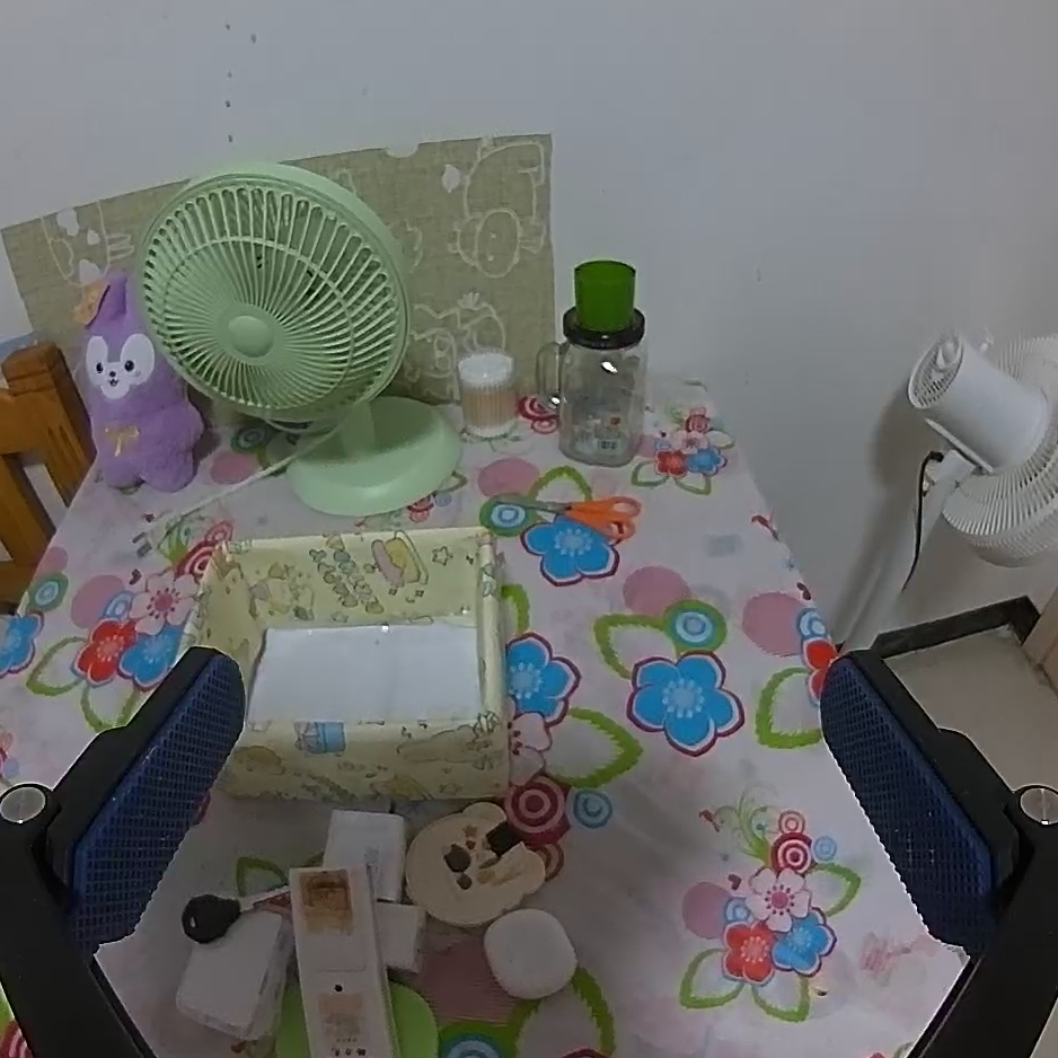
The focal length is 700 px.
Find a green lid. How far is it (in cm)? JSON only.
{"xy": [602, 282], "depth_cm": 56.2}
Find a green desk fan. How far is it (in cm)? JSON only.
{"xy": [270, 282], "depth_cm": 43.0}
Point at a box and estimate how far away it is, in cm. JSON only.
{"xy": [364, 643], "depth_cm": 49.7}
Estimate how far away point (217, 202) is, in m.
0.413
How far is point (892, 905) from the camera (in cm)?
31.6
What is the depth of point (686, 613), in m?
0.519
